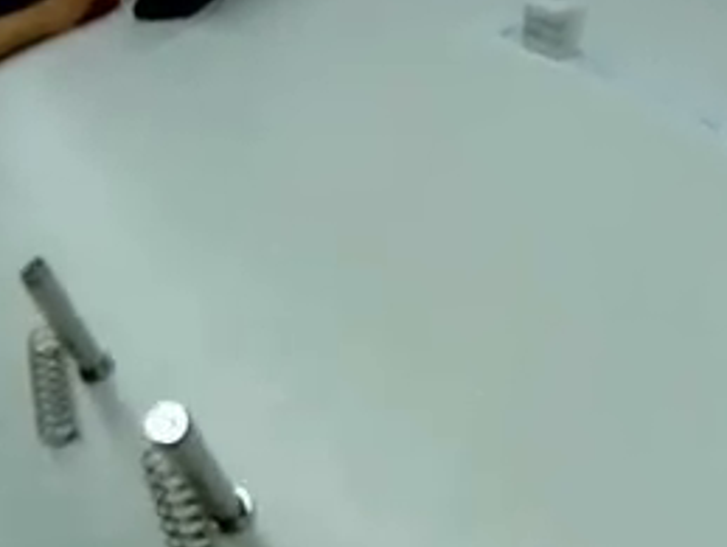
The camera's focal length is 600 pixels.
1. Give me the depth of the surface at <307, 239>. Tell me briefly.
Estimated at 263 mm.
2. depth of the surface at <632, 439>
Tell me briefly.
Roughly 180 mm.
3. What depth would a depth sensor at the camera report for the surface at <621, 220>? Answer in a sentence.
I'd say 259 mm.
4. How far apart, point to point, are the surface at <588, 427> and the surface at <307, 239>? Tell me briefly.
Just about 144 mm.
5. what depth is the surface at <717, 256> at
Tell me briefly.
240 mm, roughly.
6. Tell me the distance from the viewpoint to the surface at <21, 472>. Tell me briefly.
Roughly 190 mm.
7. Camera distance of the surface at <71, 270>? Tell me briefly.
Approximately 266 mm.
